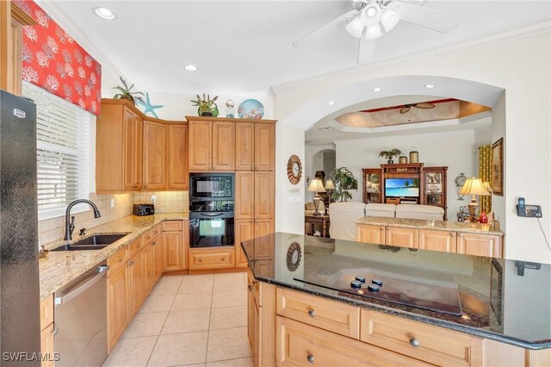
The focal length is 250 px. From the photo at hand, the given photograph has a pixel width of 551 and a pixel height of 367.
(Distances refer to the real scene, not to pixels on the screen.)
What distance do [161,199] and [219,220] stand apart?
1146 mm

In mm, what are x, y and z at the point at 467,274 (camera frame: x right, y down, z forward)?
(1114, 526, 1466)

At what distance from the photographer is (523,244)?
253cm

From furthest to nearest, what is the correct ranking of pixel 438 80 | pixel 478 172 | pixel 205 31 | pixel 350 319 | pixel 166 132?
pixel 478 172 → pixel 166 132 → pixel 438 80 → pixel 205 31 → pixel 350 319

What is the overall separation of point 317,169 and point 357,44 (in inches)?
332

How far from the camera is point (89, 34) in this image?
2580 millimetres

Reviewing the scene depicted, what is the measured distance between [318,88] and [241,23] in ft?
5.02

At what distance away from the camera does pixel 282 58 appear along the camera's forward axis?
3.11 metres

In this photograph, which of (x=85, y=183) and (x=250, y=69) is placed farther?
(x=250, y=69)

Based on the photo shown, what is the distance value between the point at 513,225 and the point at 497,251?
0.34m

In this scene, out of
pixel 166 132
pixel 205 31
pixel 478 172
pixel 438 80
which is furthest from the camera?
pixel 478 172

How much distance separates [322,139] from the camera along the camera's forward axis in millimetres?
8281

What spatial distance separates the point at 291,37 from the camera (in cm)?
267

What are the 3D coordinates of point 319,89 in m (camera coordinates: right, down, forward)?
(0.63, -1.35, 3.61)

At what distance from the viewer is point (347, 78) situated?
342 centimetres

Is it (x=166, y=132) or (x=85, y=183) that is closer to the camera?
(x=85, y=183)

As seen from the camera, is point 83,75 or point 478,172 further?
point 478,172

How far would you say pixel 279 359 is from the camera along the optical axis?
1.47m

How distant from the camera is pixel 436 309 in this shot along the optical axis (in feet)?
3.46

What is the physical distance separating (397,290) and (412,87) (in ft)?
10.1

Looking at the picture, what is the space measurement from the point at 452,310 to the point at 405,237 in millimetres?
2436

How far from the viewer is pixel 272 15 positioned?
2.30 meters

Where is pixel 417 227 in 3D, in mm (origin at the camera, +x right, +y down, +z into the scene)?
(1789, 557, 3178)
